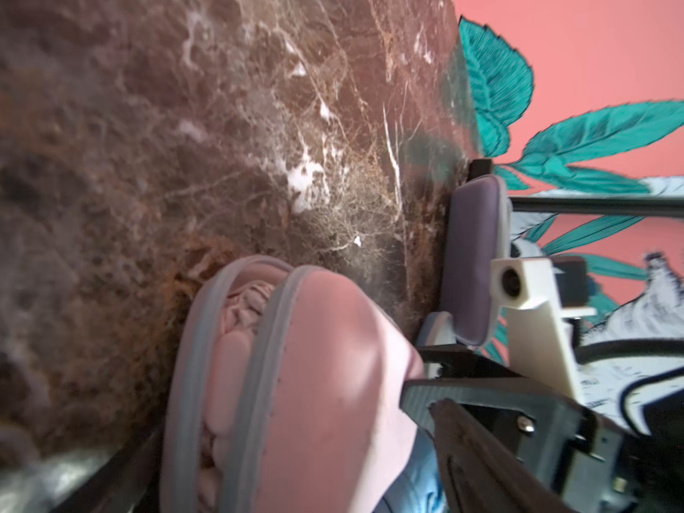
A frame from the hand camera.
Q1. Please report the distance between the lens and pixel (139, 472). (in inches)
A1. approximately 2.6 in

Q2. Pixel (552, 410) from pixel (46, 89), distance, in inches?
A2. approximately 9.1 in

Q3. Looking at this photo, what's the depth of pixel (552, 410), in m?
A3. approximately 0.166 m

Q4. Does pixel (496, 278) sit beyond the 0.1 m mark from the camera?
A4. yes

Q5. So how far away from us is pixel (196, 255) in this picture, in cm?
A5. approximately 9.1 cm

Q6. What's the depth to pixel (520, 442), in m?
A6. approximately 0.171 m

